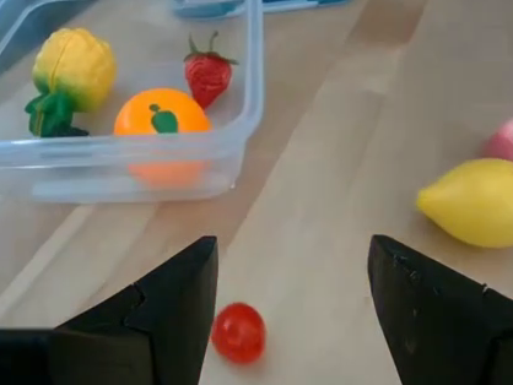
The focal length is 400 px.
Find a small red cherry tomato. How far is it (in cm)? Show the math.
Position in the image: (239, 329)
Edges: (239, 303), (239, 363)
Apparent size = 363 - 303 = 60 px
Physical size ~ 2.4 cm
Distance = focal length * physical size / apparent size = 400 * 2.4 / 60 = 16.0 cm
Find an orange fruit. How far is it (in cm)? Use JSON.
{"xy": [161, 110], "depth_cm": 20.2}
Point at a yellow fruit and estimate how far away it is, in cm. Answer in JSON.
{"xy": [490, 202], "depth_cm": 17.9}
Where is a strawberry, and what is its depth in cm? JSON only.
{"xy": [206, 66], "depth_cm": 26.1}
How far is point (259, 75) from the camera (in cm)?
19.0
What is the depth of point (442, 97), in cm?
27.4
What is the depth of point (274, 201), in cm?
22.7
